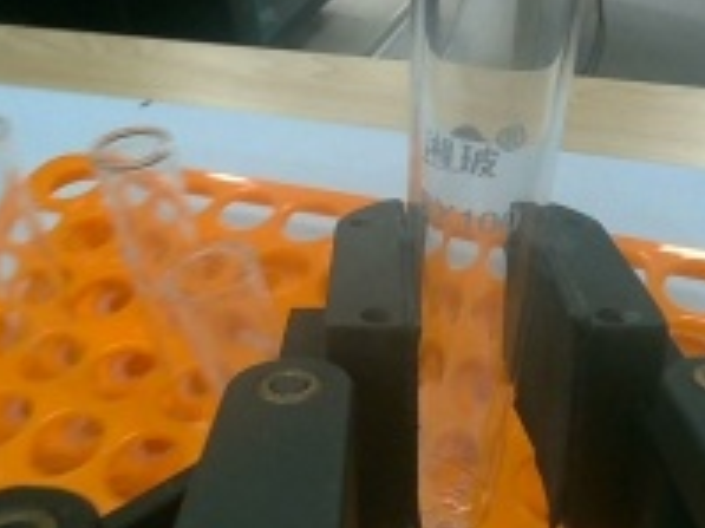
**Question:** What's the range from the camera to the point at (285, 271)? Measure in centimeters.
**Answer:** ~22.8 cm.

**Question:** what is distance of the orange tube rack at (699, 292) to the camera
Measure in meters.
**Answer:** ~0.207 m.

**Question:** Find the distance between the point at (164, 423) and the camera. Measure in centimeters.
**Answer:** ~18.8 cm.

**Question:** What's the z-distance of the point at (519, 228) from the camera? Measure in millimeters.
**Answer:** ~78 mm.

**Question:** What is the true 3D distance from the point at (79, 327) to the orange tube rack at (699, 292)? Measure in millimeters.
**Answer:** ~171 mm.

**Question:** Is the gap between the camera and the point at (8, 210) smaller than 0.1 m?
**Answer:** No.

